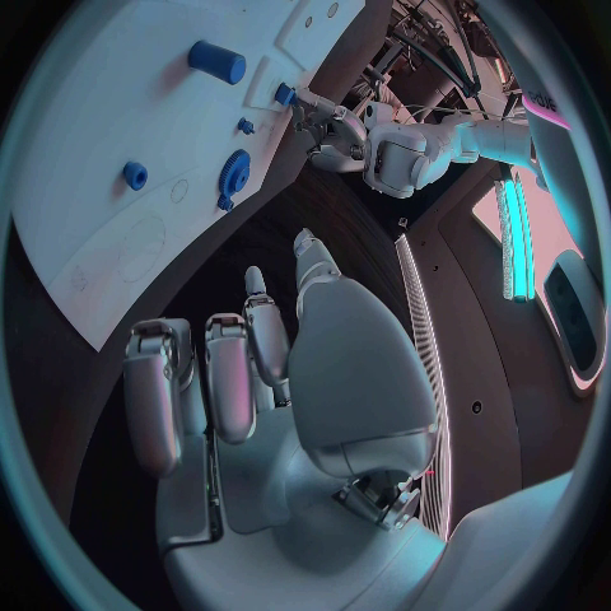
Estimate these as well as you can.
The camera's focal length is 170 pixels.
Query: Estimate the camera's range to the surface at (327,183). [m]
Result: 1.803
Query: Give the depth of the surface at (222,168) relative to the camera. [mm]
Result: 181
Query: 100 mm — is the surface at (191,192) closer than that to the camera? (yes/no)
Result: No
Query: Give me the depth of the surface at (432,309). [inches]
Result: 54.6
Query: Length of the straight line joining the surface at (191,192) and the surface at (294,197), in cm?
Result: 116.5
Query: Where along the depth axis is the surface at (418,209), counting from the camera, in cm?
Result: 205.8
